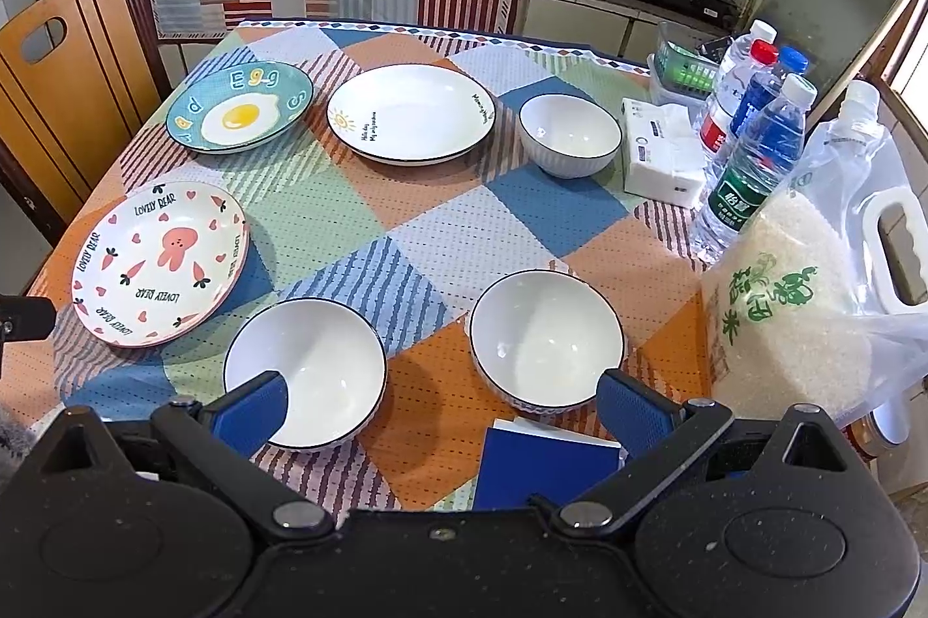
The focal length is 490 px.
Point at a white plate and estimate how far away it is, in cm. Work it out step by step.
Pixel: (411, 115)
Edges: (326, 115), (495, 115)
Size in the image = 495 - 326 = 169 px
Actual size ≈ 20.2 cm
Depth = focal length × actual size / size in the image = 490 × 20.2 / 169 = 58.6 cm
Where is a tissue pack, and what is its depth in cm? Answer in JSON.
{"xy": [664, 156], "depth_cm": 50.5}
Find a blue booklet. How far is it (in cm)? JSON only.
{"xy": [547, 465], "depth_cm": 34.6}
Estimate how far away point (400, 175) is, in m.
0.534
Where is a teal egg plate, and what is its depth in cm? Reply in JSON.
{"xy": [240, 117], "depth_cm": 57.9}
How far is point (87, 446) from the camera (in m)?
0.069
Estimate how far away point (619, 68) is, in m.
0.716
